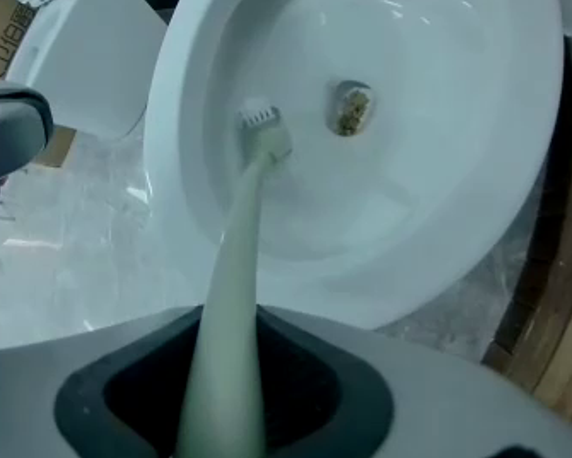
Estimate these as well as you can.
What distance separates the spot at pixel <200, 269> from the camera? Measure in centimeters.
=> around 20.2 cm
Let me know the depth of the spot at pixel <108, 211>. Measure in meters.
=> around 0.754 m
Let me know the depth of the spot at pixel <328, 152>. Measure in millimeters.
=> around 383 mm
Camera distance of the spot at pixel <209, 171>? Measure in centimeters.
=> around 24.7 cm
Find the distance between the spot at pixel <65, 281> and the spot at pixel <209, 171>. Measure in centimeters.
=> around 101.1 cm
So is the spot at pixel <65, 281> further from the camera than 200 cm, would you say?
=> no
